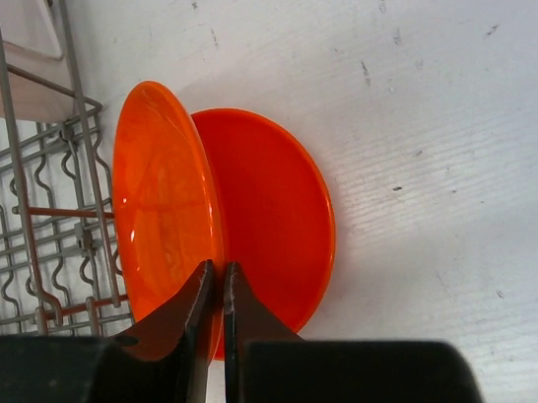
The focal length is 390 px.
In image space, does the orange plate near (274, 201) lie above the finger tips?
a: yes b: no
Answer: a
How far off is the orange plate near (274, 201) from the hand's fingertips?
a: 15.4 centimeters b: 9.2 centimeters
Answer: b
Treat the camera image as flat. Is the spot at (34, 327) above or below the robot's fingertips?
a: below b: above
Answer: a
